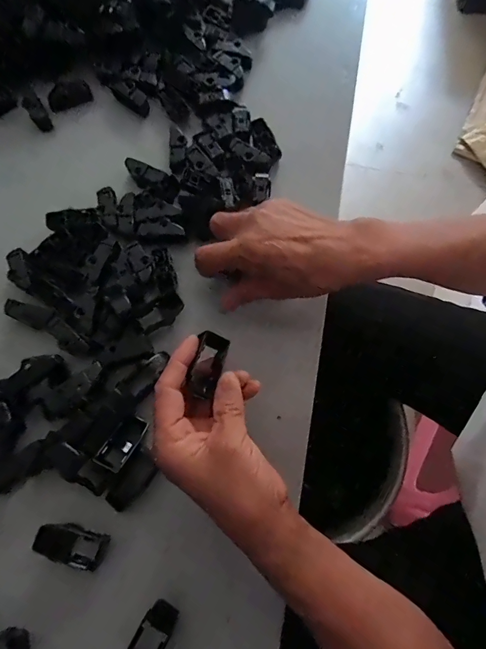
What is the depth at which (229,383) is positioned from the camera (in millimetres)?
268

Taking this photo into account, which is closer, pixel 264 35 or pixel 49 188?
pixel 49 188

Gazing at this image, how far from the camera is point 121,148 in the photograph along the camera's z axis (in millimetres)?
402

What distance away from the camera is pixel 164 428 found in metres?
0.245

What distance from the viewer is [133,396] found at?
1.042ft

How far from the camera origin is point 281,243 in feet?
0.912

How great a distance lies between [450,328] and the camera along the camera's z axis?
0.501 meters

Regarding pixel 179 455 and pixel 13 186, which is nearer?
pixel 179 455

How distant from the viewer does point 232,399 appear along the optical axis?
26.2 centimetres

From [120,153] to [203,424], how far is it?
0.297 m

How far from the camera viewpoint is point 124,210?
361 millimetres

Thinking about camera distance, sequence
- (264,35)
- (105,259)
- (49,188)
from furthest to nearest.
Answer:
(264,35) > (49,188) > (105,259)

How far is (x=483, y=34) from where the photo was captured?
1191mm

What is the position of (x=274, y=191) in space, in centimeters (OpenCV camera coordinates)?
(3.1, -12.8, 37.0)

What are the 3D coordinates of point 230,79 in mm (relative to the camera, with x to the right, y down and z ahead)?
(-13, -259, 405)

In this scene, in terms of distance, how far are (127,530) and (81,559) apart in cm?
3.5

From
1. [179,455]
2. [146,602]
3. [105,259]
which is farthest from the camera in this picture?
[105,259]

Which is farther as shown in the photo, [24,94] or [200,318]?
[24,94]

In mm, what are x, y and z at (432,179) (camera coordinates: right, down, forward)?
(517, -397, 1048)

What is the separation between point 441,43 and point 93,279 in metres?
1.378

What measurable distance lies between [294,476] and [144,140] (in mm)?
355

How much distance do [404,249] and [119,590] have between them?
0.330m

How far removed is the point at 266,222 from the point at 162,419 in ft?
0.509
